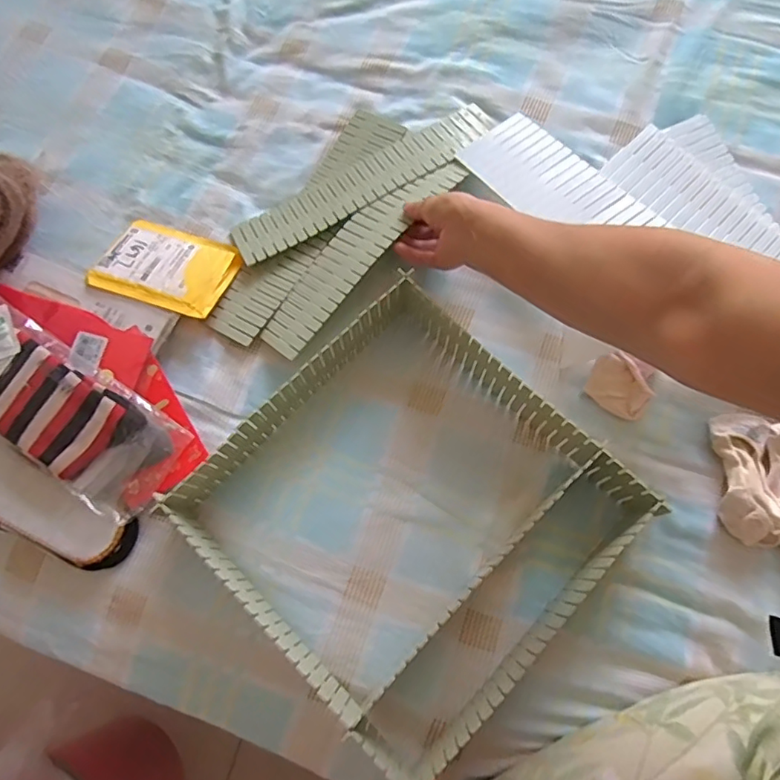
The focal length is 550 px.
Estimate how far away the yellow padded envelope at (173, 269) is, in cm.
58.7
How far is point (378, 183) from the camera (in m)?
0.612
